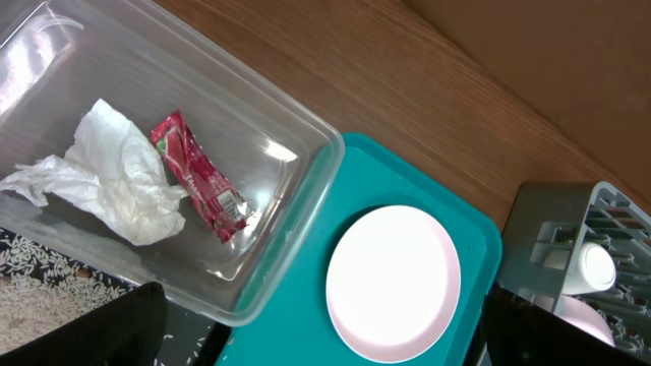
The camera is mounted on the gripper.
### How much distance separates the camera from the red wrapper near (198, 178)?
roughly 32.0 cm

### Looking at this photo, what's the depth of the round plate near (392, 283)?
roughly 41.5 cm

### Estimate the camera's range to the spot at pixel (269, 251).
roughly 35.7 cm

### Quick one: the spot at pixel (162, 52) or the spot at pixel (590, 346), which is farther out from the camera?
the spot at pixel (162, 52)

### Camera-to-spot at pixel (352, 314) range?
roughly 39.2 cm

